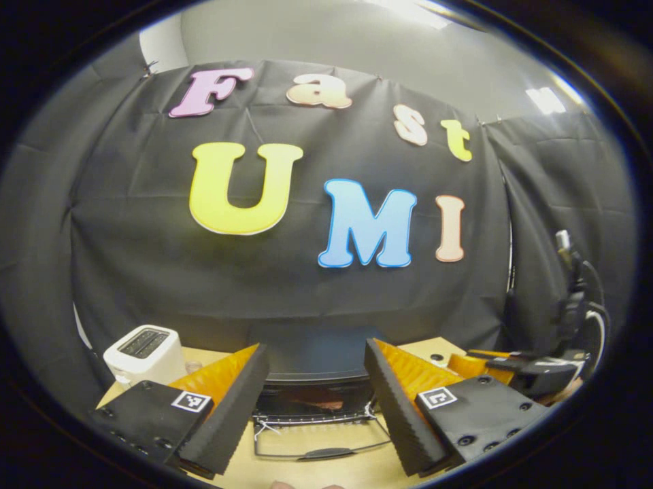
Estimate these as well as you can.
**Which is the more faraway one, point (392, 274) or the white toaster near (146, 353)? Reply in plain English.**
When point (392, 274) and the white toaster near (146, 353) are compared by camera distance, the farther is point (392, 274).

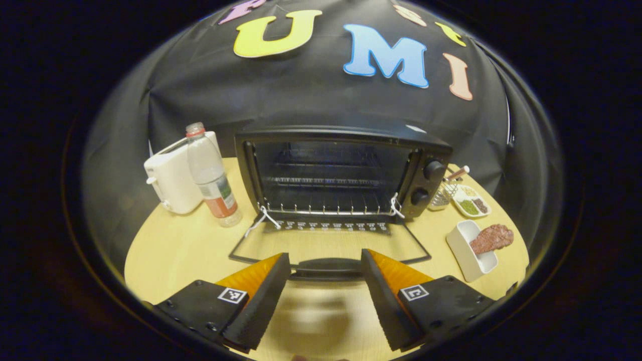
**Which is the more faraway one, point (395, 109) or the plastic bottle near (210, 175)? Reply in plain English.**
When point (395, 109) and the plastic bottle near (210, 175) are compared by camera distance, the farther is point (395, 109).

